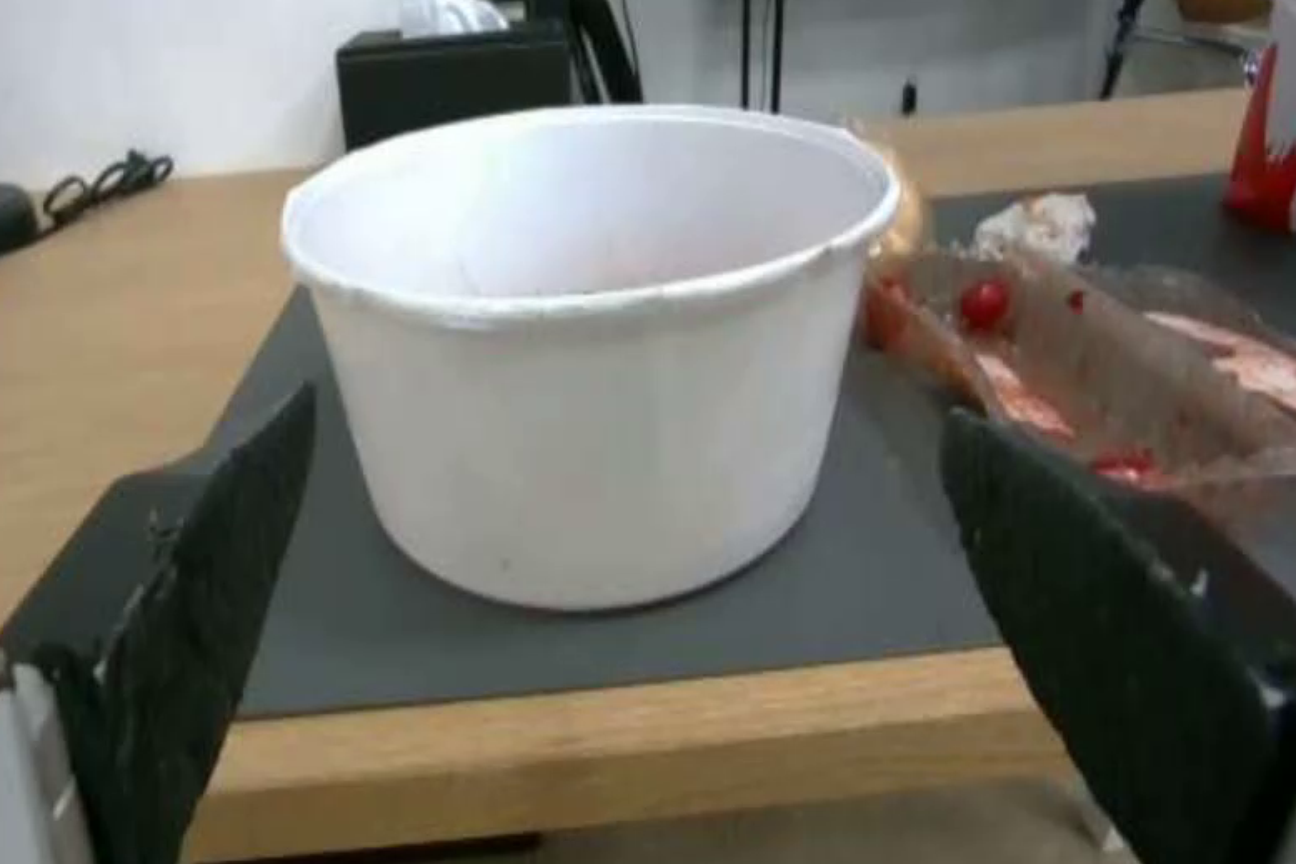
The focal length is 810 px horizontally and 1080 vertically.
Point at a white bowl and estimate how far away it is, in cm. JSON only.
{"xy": [582, 432], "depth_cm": 24.1}
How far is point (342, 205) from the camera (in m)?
0.344
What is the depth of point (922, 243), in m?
0.472
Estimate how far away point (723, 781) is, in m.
0.251
